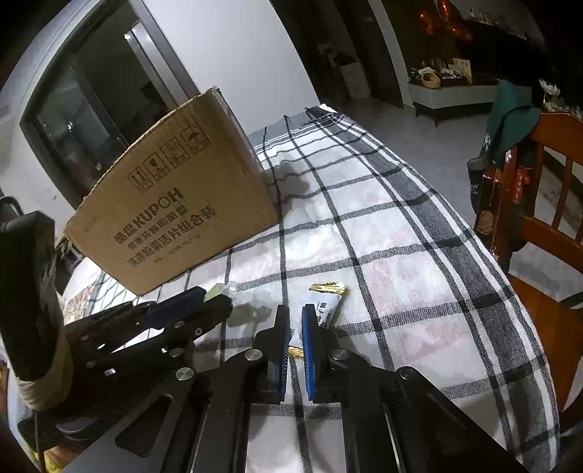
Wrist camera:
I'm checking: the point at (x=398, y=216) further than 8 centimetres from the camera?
Yes

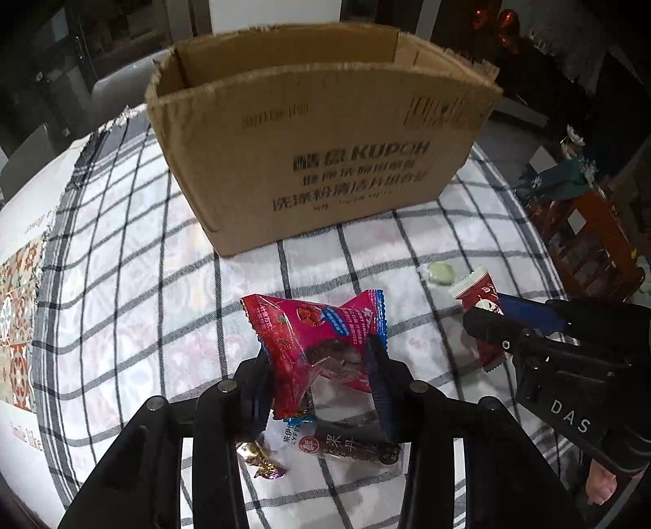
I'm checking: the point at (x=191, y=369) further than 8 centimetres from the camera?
Yes

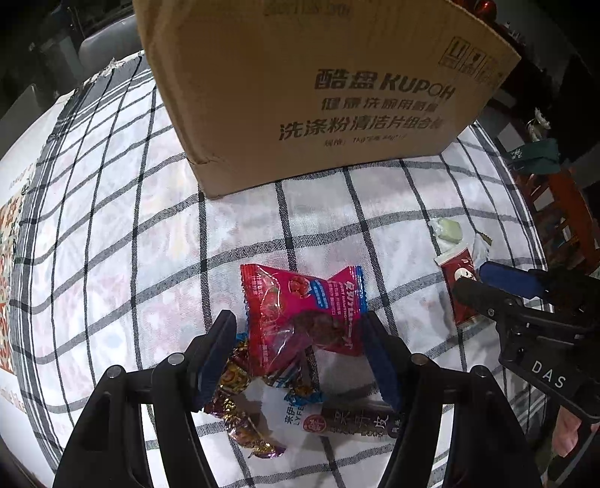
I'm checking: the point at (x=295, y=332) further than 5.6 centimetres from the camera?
Yes

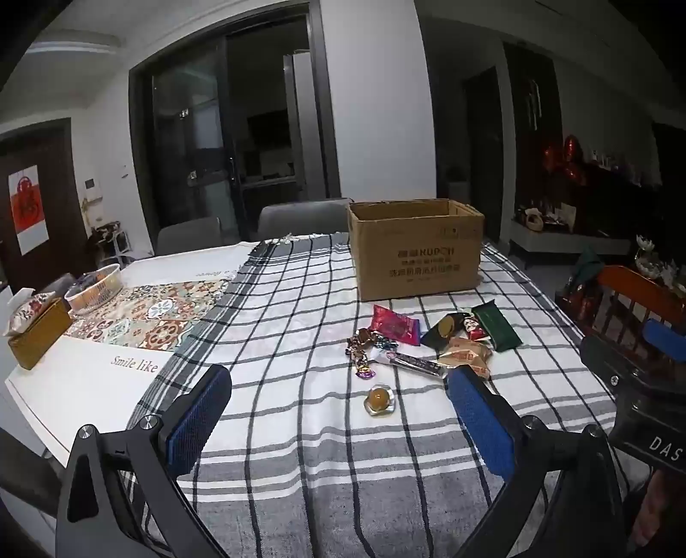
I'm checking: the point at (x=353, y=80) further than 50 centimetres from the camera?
Yes

